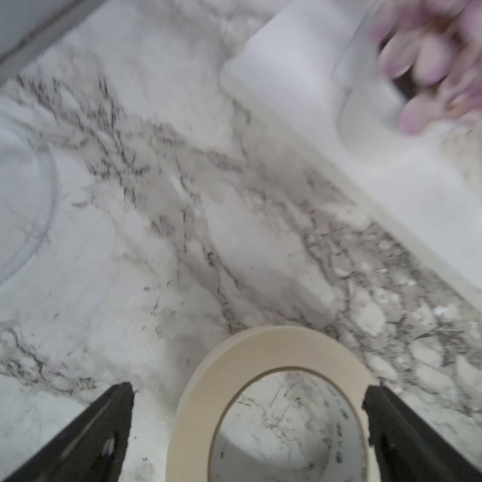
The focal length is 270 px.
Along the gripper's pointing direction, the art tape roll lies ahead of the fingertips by four centimetres.
